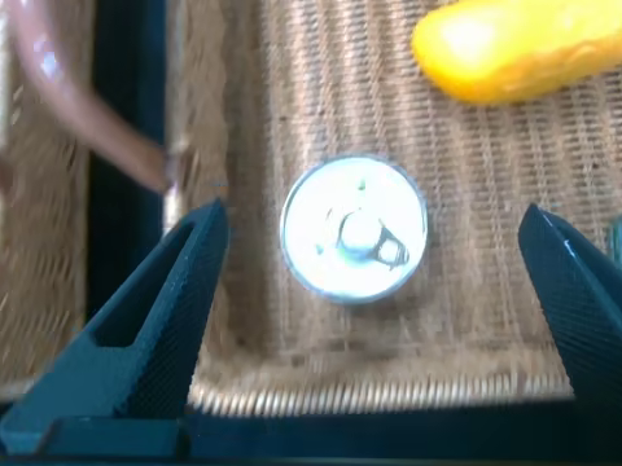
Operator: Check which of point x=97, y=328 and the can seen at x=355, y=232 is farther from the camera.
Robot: Checking point x=97, y=328 against the can seen at x=355, y=232, the farther from the camera turns out to be the can seen at x=355, y=232.
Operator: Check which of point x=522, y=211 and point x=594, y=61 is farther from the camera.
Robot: Checking point x=522, y=211 against point x=594, y=61, the farther from the camera turns out to be point x=522, y=211.
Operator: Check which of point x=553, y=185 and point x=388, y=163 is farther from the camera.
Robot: Checking point x=553, y=185 against point x=388, y=163, the farther from the camera turns out to be point x=553, y=185.
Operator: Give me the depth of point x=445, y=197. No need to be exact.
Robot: Point x=445, y=197 appears at a camera distance of 23 centimetres.
